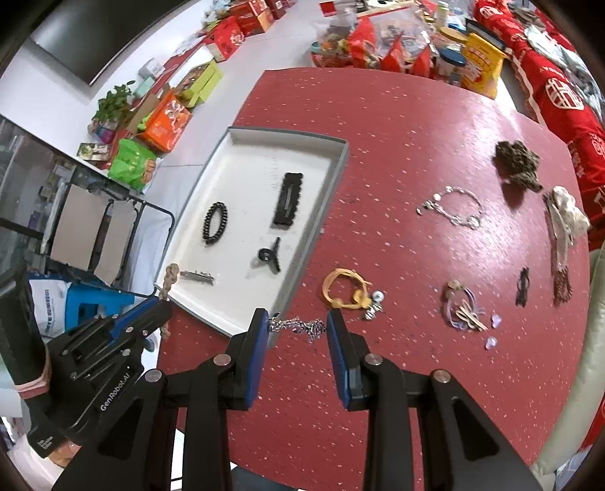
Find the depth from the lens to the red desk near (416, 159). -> 28.5 centimeters
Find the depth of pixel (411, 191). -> 27.8 centimeters
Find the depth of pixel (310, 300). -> 28.5 centimeters
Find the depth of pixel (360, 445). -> 22.5 centimeters
